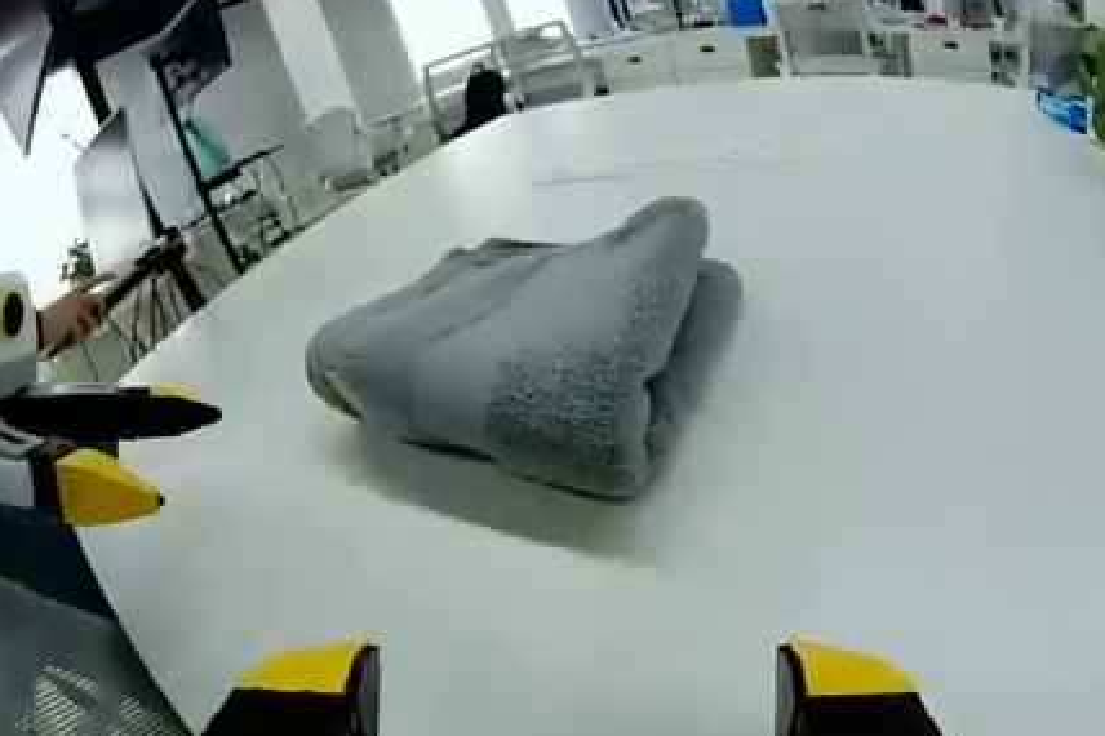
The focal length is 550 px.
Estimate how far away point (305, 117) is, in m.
4.30
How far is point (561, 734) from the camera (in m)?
0.14
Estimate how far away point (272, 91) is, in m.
4.02
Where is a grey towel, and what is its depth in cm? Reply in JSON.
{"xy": [546, 360], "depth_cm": 20.9}
